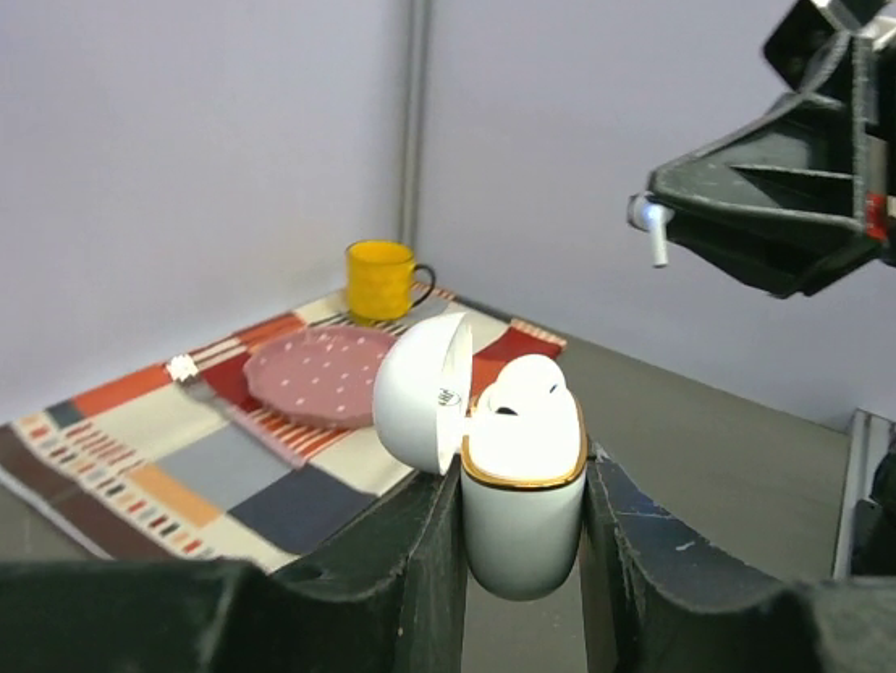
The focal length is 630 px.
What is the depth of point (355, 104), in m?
0.862
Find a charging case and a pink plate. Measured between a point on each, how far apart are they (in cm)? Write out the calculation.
Charging case: pixel (519, 437), depth ~ 11.4 cm
Pink plate: pixel (311, 376), depth ~ 70.5 cm
Gap in the image plane ~ 23.3 cm
Depth gap = 70.5 - 11.4 = 59.1 cm
Distance = sqrt(gap in the image plane**2 + depth gap**2) = sqrt(23.3**2 + 59.1**2) = 63.5 cm
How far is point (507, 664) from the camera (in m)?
0.445
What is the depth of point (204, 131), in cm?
68.3
